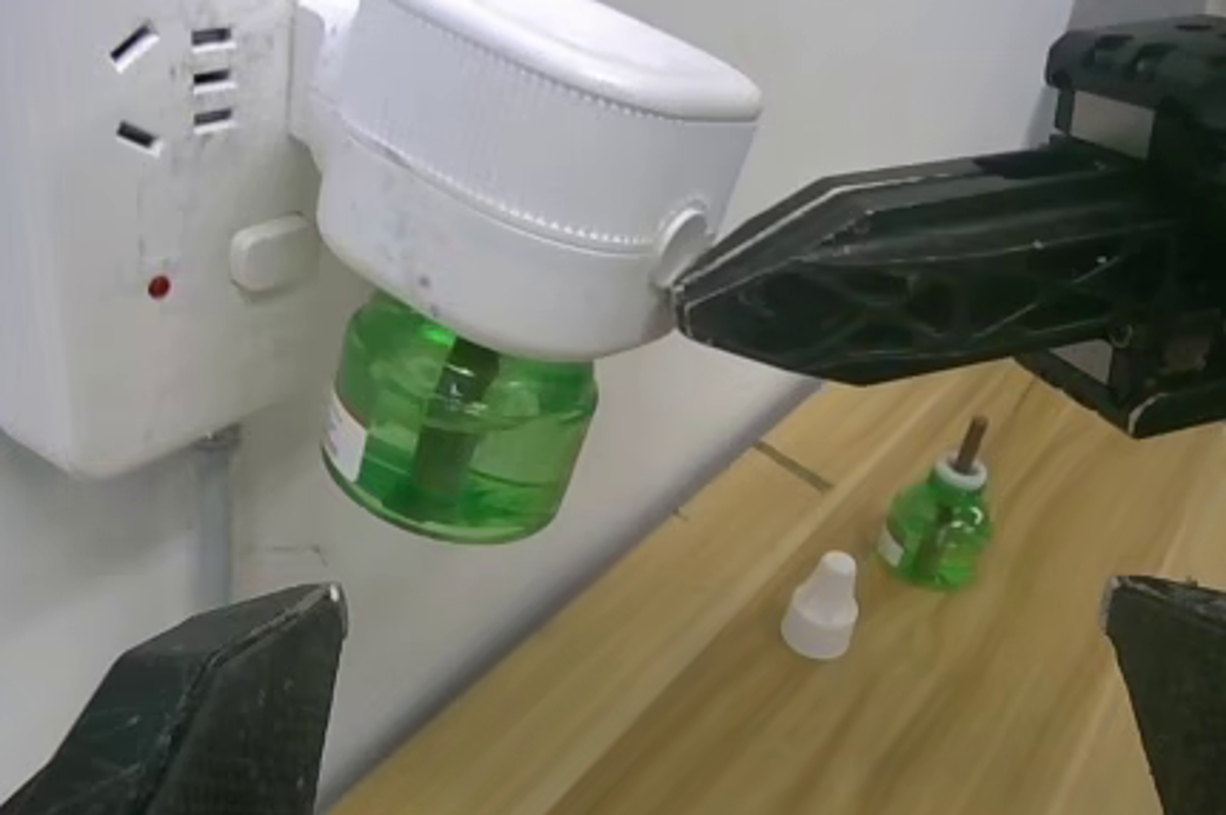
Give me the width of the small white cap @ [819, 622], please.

2.6 cm

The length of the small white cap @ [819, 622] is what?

4.5 cm

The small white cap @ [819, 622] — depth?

43.1 cm

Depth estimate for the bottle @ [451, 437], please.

17.4 cm

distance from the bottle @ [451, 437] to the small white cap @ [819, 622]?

28.0 cm

